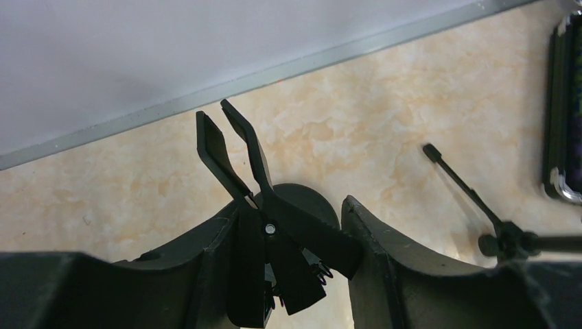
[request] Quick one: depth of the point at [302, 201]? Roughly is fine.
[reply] 12 inches
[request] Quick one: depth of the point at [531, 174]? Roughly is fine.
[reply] 12 inches
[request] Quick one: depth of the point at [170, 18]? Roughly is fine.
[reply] 11 inches
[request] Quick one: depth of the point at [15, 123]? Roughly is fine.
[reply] 14 inches
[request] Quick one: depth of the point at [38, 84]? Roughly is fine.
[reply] 13 inches
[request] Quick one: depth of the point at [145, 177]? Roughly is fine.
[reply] 14 inches
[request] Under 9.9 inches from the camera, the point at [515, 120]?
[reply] no
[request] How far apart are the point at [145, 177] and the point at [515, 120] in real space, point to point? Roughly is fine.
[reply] 17 inches
